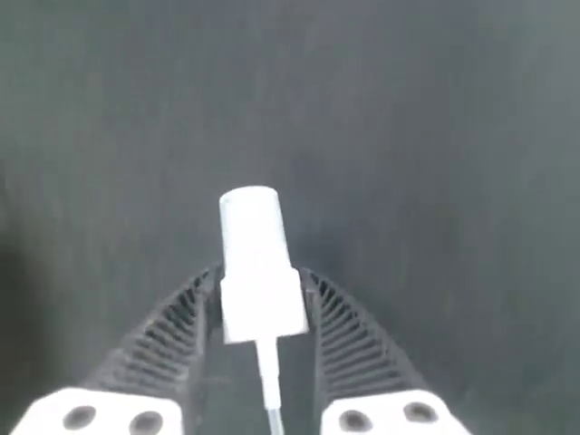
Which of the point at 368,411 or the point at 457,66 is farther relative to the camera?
the point at 457,66

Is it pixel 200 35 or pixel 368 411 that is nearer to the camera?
pixel 368 411

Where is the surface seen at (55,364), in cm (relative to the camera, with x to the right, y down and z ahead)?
(-8.1, 5.4, 14.7)

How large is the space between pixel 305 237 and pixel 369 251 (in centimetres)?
2.6

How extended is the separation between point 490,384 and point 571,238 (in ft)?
0.234

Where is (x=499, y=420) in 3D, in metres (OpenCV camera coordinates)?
(0.089, 0.086, 0.170)

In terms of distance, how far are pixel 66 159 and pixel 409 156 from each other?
0.131 m

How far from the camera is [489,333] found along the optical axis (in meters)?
0.170

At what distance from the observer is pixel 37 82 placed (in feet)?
0.494

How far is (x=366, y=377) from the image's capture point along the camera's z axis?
0.085m

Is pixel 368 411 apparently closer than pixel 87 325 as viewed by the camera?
Yes

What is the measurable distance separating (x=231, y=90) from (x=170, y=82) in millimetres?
23

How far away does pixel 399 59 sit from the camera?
16.9 cm

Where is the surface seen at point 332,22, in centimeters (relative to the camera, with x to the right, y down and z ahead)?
(1.9, -7.7, 16.7)

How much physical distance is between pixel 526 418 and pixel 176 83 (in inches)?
7.73

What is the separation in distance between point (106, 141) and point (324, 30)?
96 millimetres

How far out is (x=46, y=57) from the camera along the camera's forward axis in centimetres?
15.1

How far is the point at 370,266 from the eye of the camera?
16.4 cm

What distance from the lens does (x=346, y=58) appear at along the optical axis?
0.547 ft

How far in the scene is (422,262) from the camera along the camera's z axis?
16.7 centimetres

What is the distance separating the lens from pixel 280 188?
6.32 inches
